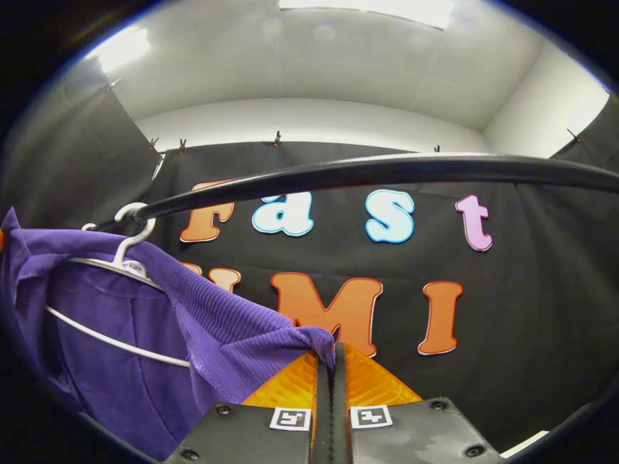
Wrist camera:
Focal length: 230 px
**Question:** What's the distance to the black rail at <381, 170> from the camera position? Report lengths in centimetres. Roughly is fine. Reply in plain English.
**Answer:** 13cm, roughly.

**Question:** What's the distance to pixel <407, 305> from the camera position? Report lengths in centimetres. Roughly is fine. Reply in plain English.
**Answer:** 70cm, roughly.

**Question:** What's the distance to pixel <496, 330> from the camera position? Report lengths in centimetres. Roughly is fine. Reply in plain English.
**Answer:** 62cm, roughly.

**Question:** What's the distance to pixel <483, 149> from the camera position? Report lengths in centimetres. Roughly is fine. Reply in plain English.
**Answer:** 179cm, roughly.

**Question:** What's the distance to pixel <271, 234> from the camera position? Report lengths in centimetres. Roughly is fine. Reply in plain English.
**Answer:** 86cm, roughly.

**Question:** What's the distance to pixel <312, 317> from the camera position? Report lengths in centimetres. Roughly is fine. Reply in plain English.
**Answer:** 70cm, roughly.

